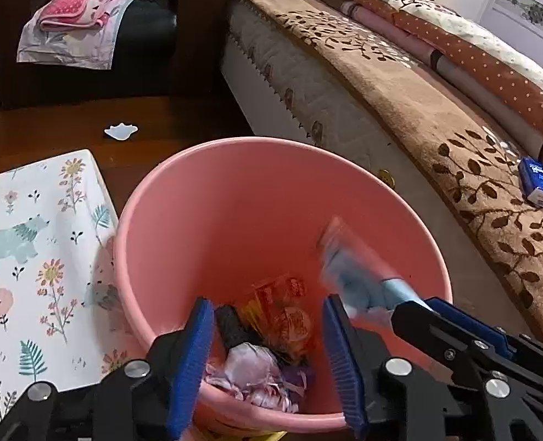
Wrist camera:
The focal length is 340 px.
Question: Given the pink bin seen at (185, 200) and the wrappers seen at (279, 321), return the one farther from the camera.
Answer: the wrappers

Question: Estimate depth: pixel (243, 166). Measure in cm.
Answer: about 27.6 cm

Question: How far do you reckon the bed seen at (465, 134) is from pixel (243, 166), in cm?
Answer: about 38.2 cm

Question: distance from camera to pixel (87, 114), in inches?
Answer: about 42.0 in

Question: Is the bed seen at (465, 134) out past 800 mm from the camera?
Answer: nope

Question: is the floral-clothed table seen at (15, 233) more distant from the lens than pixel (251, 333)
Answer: nope

